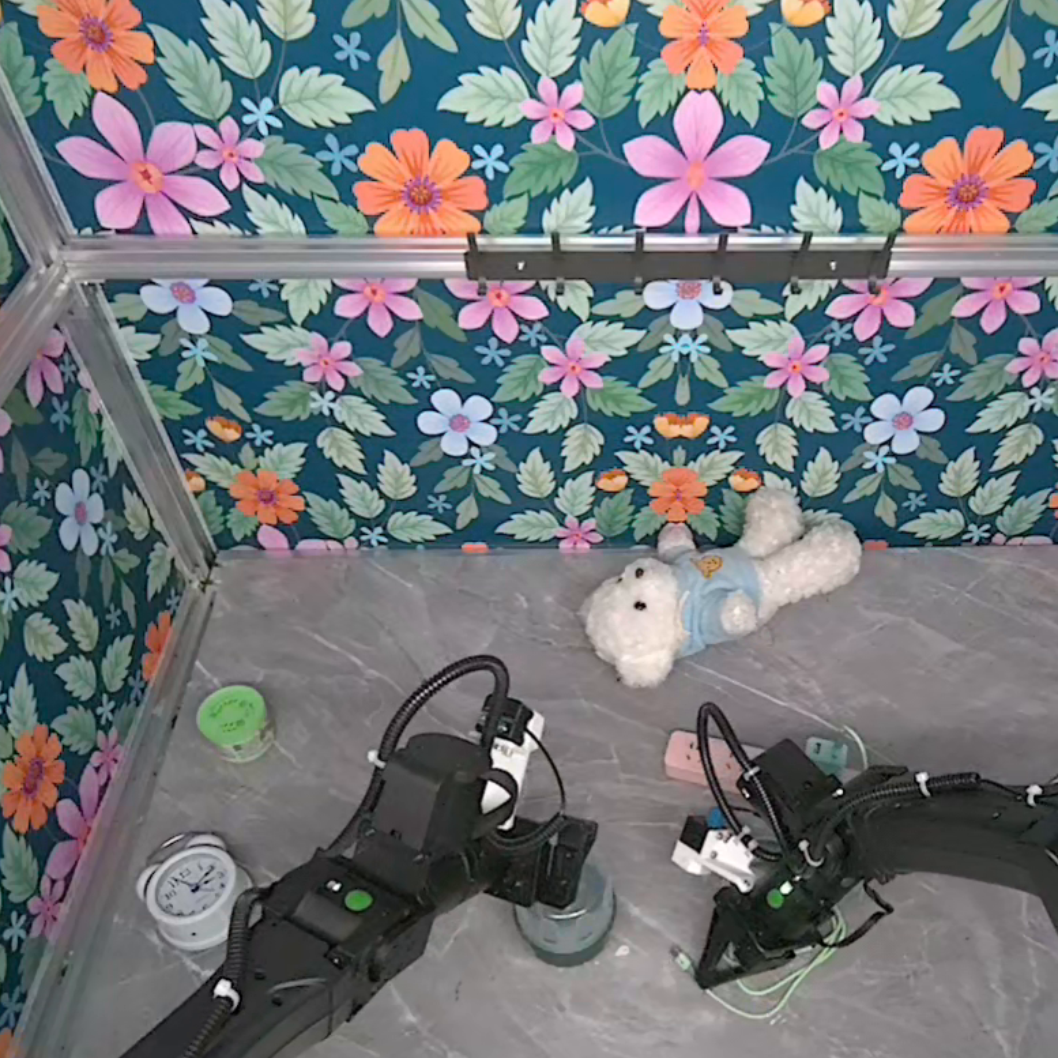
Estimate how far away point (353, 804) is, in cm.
101.9
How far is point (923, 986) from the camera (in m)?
0.895
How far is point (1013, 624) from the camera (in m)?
1.166
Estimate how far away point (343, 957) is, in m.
0.552
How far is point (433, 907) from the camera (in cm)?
61.9
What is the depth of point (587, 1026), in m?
0.875
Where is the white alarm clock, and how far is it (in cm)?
(191, 883), 92.3 cm
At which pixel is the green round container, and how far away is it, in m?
(232, 722), 1.019 m
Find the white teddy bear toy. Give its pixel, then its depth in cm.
(643, 614), 106.0 cm
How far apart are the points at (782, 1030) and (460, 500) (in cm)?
69.9
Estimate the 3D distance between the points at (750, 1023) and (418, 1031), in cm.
29.1
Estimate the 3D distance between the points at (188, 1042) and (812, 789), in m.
0.492
